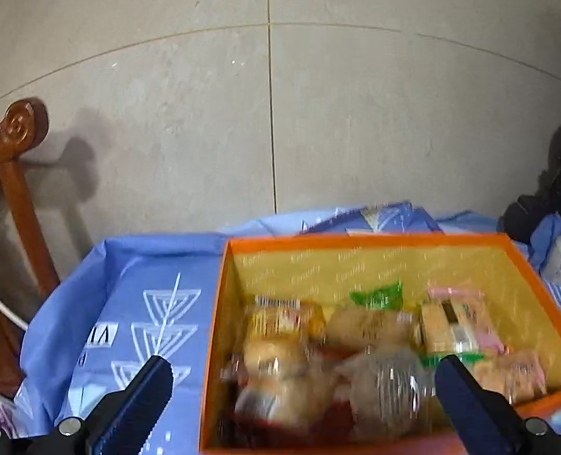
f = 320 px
depth at the point at (535, 385): 20.6cm.
the point at (371, 419) camera depth: 19.5cm.
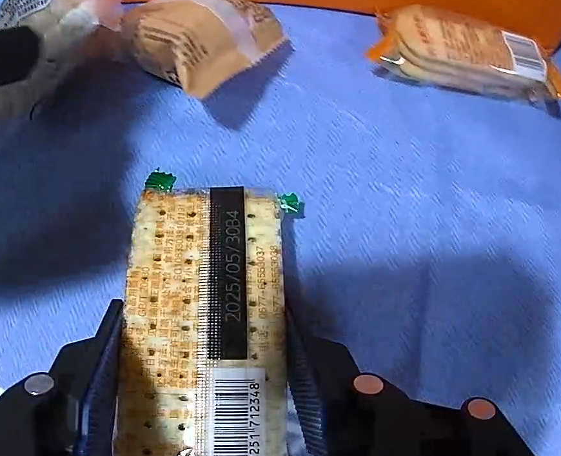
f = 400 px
depth at the point at (511, 40): 16.1cm.
the point at (209, 278) camera depth: 11.6cm.
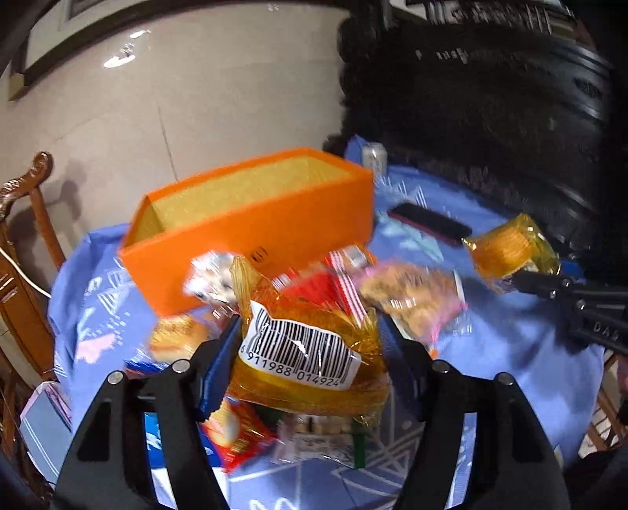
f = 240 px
depth at the point at (400, 212): 43.7cm.
the point at (309, 421) camera depth: 16.1cm.
